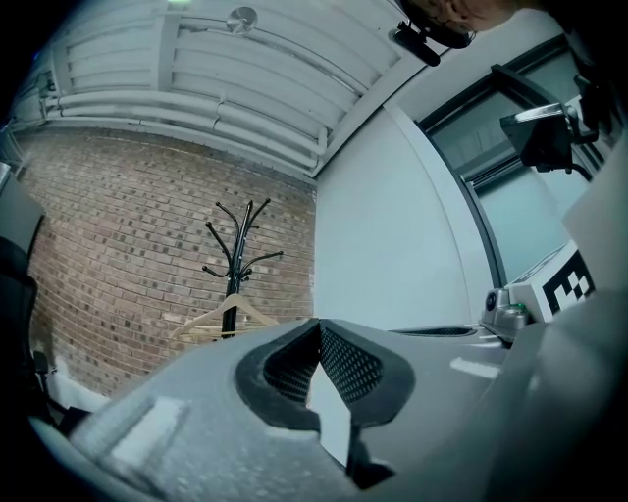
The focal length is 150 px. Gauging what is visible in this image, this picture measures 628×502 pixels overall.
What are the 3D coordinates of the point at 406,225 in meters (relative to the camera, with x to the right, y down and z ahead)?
(0.423, -0.104, 0.625)

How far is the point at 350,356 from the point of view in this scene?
6.6 centimetres

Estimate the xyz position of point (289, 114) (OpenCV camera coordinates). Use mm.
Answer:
(-251, -1288, 1134)

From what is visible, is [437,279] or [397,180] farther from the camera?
[397,180]

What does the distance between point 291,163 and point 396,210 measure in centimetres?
106.1

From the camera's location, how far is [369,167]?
925mm

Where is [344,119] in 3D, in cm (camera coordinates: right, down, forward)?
(27.4, -121.6, 113.1)

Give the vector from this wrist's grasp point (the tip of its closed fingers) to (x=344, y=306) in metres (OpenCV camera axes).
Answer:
(0.168, 0.306, 0.743)

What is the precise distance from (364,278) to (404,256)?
0.255m

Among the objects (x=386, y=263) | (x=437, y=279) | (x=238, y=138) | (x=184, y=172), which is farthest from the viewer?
(x=238, y=138)

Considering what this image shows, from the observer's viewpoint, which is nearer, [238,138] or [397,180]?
[397,180]

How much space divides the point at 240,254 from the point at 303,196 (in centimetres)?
104.5

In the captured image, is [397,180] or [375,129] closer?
[397,180]

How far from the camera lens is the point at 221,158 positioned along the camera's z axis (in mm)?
1091

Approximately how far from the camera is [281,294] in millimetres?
1040

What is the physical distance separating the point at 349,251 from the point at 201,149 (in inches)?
61.40

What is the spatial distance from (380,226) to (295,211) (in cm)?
82.7

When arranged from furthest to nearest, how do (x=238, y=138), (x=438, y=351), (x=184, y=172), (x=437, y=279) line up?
(x=238, y=138) → (x=184, y=172) → (x=437, y=279) → (x=438, y=351)

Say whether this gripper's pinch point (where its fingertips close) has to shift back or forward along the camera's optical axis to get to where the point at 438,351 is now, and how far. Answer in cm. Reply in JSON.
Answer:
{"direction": "back", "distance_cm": 6.7}

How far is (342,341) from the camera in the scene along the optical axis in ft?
0.240

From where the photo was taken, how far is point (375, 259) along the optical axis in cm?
74.6

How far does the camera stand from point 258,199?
1.180 meters

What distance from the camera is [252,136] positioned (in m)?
0.992

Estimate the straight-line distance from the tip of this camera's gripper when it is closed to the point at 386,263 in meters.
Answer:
0.664

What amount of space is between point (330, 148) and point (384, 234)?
1.081 meters

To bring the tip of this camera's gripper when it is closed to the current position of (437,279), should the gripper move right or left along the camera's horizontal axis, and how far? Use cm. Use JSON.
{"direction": "right", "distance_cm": 44.9}

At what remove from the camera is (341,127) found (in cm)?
114.1
